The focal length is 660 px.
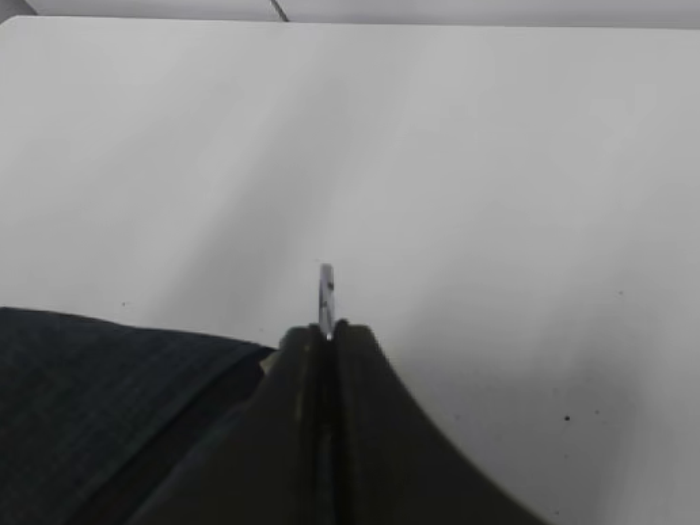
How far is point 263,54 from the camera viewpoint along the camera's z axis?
0.435 meters

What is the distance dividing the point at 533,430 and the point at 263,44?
309 millimetres

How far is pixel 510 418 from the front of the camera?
0.255 m

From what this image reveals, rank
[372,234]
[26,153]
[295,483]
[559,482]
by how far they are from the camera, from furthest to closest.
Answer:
1. [26,153]
2. [372,234]
3. [559,482]
4. [295,483]

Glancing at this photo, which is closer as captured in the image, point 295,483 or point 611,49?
point 295,483

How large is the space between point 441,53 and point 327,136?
7.8 centimetres

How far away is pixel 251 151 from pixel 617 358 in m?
0.235

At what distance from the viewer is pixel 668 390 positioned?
0.237 m

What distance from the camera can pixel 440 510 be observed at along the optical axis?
6.8 centimetres

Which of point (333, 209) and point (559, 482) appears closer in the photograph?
point (559, 482)

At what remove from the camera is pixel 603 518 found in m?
0.226

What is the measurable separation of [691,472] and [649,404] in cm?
2.5

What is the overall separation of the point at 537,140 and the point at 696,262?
0.091 meters

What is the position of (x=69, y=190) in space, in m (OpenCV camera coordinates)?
(-0.191, -0.049, 0.451)

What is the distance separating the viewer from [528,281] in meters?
0.283

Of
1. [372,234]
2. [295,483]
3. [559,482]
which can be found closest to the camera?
[295,483]

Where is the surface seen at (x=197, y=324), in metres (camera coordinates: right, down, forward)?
(-0.079, 0.032, 0.344)

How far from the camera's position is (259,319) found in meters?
0.329

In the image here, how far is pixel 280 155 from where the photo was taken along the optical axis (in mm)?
381

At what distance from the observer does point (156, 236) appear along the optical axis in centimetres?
38.9

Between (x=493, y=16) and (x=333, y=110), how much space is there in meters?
0.103

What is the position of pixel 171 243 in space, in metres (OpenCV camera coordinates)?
(-0.103, -0.011, 0.382)

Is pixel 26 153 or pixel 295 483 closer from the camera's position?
pixel 295 483
